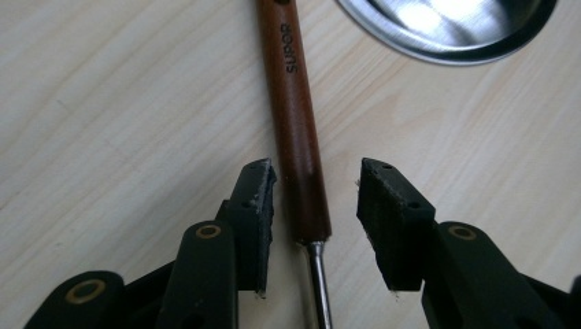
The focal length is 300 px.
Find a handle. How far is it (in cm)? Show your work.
Position in the image: (287, 78)
Edges: (274, 123), (313, 117)
Apparent span = sqrt((313 - 274)^2 + (123 - 117)^2) = 39 px
True span ≈ 1.7 cm
Distance from the camera = focal length * true span / apparent span = 300 * 1.7 / 39 = 13.1 cm
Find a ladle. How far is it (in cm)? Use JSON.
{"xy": [452, 32], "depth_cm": 15.1}
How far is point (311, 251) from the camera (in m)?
0.123
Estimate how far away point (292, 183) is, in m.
0.124
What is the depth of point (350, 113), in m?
0.141
